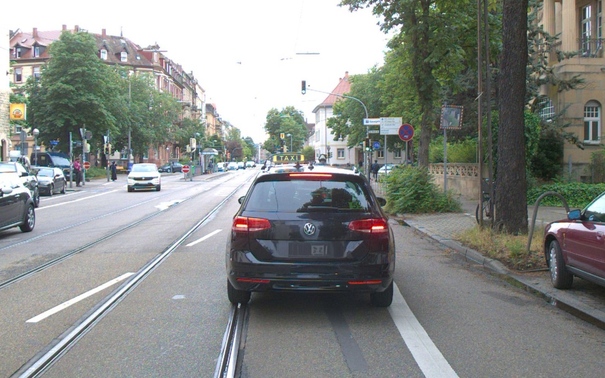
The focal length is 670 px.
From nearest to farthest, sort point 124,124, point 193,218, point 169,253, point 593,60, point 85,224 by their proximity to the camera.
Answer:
1. point 169,253
2. point 85,224
3. point 193,218
4. point 593,60
5. point 124,124

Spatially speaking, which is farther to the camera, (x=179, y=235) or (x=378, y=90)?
(x=378, y=90)

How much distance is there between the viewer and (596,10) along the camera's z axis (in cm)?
2996

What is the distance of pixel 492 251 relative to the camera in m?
11.5

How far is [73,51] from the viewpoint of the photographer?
62.5m

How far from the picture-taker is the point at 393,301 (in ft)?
23.1

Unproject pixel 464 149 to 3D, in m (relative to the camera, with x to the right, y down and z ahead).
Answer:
(7.54, -1.73, 31.19)

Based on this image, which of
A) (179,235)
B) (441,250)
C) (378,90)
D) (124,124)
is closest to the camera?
(441,250)

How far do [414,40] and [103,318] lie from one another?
54.9 feet

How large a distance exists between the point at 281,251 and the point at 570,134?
22.8 metres

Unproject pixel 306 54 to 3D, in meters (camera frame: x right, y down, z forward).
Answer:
(0.25, -8.83, 45.81)

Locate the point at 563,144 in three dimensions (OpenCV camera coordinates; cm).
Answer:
(1116, -179, 2866)

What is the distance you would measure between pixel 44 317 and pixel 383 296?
3.41m

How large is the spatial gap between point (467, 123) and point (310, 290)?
68.8 ft

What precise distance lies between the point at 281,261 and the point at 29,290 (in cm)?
369

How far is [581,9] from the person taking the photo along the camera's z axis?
31.5 m

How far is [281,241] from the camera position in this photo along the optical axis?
6292mm

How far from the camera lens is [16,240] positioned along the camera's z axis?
13.7 metres

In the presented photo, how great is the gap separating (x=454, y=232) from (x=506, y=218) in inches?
114

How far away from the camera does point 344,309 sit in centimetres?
656

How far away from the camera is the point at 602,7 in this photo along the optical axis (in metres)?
28.9

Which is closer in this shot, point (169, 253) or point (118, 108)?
point (169, 253)
